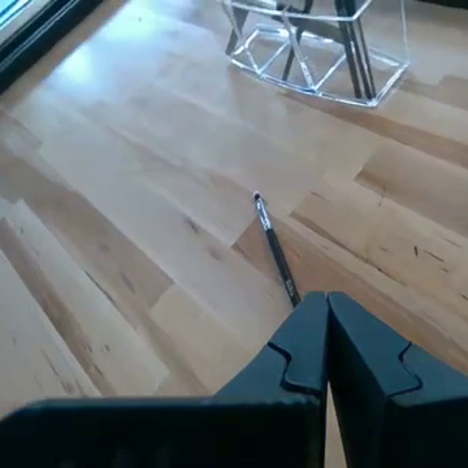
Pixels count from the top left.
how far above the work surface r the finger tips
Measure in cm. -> The drop is 14.3 centimetres.
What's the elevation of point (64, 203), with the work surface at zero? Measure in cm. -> It's 0.0 centimetres up.
